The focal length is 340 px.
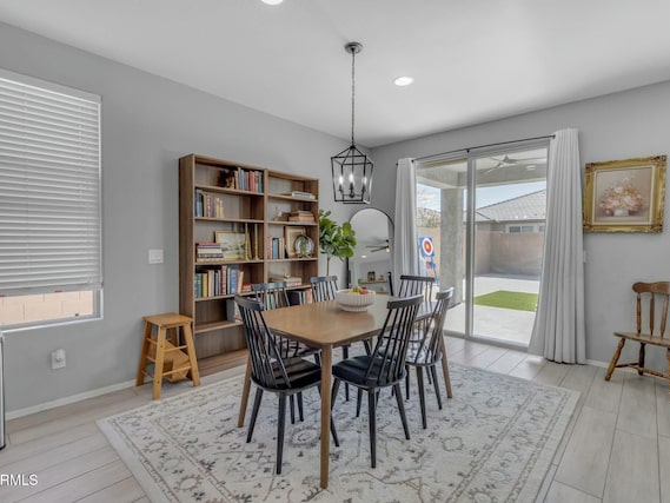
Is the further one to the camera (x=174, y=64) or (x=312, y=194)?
(x=312, y=194)

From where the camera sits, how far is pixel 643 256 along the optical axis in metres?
3.35

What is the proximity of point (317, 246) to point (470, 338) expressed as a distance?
2.31 meters

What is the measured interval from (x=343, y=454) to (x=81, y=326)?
7.40ft

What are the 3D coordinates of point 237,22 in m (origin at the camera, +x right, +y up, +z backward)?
(-0.67, 1.55, -2.33)

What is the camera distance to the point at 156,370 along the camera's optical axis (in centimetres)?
274

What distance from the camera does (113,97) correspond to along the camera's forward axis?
2.84 meters

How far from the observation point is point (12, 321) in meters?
2.49

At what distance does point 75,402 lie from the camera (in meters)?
2.68

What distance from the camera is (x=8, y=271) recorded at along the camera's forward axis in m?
2.43

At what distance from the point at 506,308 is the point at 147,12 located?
4610 millimetres

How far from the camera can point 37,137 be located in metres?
2.52

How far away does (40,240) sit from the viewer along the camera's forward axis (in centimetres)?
256

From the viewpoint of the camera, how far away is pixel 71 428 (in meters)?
2.32

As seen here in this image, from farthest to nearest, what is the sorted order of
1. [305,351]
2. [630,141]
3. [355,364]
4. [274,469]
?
1. [630,141]
2. [305,351]
3. [355,364]
4. [274,469]

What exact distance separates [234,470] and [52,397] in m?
1.74

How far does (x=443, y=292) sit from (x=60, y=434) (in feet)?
9.05

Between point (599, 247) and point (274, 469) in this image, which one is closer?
point (274, 469)

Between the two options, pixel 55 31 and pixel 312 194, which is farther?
pixel 312 194

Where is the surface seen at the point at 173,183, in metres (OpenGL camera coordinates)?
(-1.52, 0.64, -3.21)

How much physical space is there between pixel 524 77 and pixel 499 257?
2057mm

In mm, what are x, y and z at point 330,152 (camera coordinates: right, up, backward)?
(-68, 1396, -4863)

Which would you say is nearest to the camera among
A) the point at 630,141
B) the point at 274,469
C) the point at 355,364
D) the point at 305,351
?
the point at 274,469
